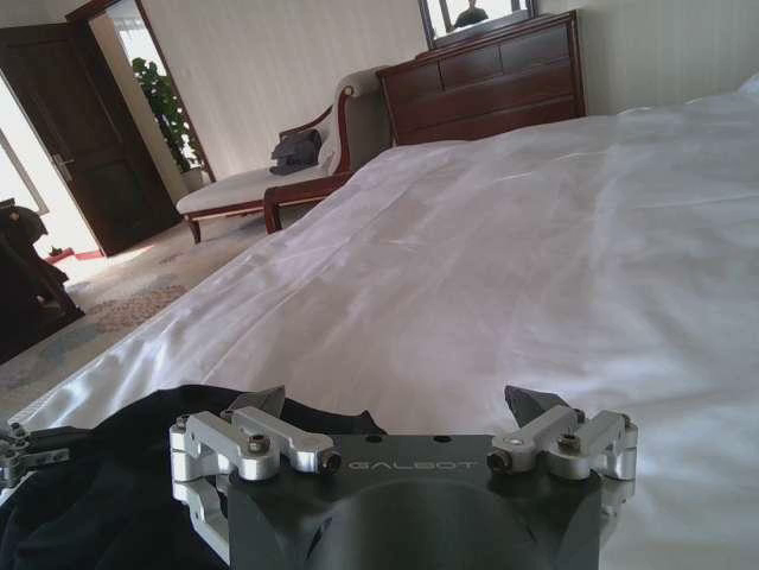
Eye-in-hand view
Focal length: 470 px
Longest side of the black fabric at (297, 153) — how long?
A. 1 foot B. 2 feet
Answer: A
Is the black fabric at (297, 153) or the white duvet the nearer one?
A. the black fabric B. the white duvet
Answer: B
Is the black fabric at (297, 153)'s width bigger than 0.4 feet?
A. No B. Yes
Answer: B
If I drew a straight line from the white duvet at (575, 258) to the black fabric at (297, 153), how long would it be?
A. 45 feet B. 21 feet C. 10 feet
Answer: C
